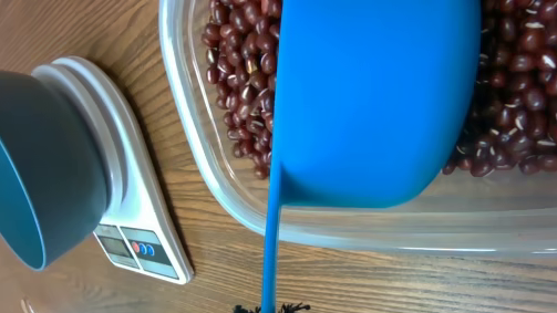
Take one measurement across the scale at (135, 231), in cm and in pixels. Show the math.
Real size ≈ 21.5 cm
Edges: (69, 57), (154, 277)
Size in pixels = √((154 − 69)² + (277 − 57)²) = 236 px
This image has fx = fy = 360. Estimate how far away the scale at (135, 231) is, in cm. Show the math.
Depth = focal length × real size / size in pixels = 360 × 21.5 / 236 = 32.8 cm
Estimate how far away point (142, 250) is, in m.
0.35
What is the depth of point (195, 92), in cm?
14.8
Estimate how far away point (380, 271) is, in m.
0.21
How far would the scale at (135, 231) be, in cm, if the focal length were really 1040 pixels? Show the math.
Depth = focal length × real size / size in pixels = 1040 × 21.5 / 236 = 94.7 cm
